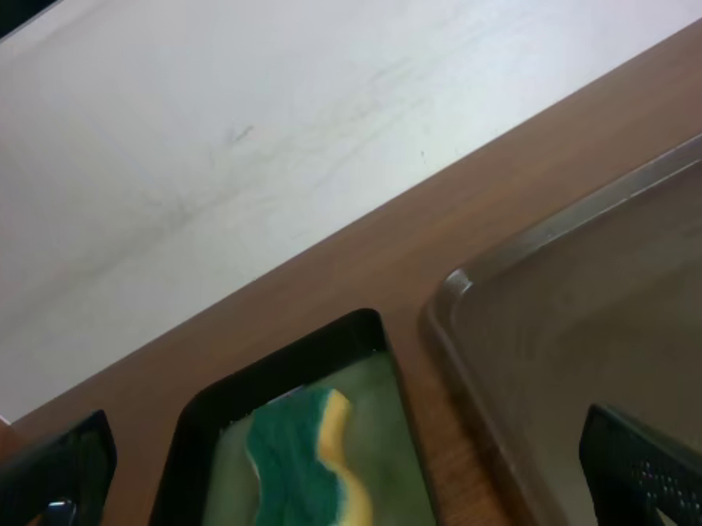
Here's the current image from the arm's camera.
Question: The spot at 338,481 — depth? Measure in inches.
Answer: Roughly 10.6in

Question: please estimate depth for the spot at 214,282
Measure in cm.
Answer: Roughly 64.4cm

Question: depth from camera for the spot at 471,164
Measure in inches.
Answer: Roughly 23.2in

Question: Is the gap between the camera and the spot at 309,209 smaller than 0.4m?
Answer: No

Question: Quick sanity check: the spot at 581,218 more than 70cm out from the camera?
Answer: No

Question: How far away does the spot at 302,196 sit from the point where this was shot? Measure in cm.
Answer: Roughly 61.3cm

